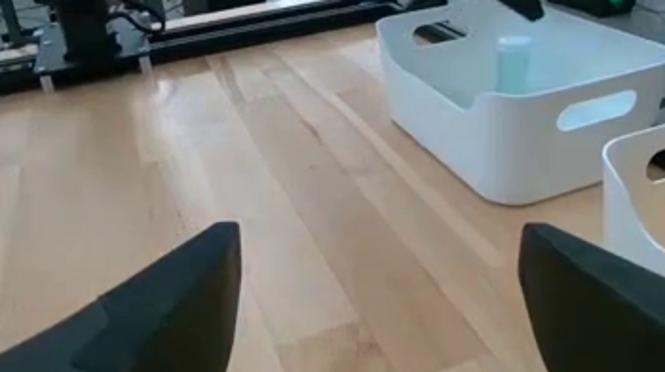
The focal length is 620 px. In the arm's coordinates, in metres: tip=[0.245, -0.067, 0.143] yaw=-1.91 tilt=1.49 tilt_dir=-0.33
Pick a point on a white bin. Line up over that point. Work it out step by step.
White bin: pixel (517, 143)
Where the gripper would land: below the picture
Gap right in the picture ≈ 0.095 m
Gap up in the picture ≈ 0.248 m
Picture right, in the arm's axes = (cos(yaw), sin(yaw)) = (cos(-1.91), sin(-1.91)) = (-0.333, -0.943)
Picture up, in the arm's axes = (-sin(yaw), cos(yaw)) = (0.943, -0.333)
Move = gap right × picture right + gap up × picture up = 0.095 × (-0.333, -0.943) + 0.248 × (0.943, -0.333) = (0.202, -0.172) m
Goal = tip + move = (0.245, -0.067) + (0.202, -0.172) = (0.447, -0.239) m
Distance to move = √(0.202² + (-0.172)²) = 0.265 m
Already lined up (within 0.02 m)? 0.265 ≥ 0.02, so no
